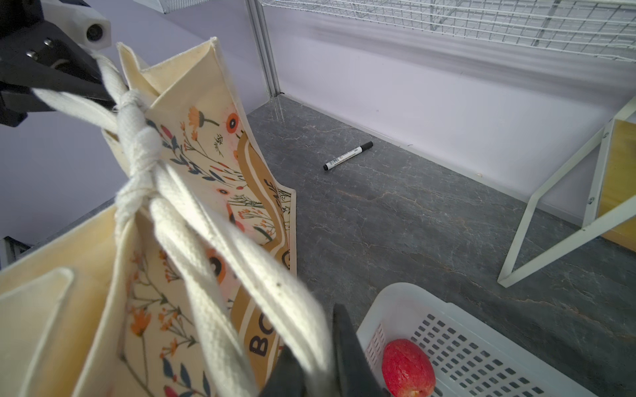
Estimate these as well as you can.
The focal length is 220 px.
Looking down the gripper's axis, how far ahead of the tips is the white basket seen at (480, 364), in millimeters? About 63 millimeters, forward only.
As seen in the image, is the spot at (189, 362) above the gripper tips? No.
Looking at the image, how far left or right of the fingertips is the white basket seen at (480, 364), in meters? Just about 0.162 meters right.
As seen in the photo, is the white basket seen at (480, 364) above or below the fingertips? In the photo, the white basket seen at (480, 364) is below the fingertips.
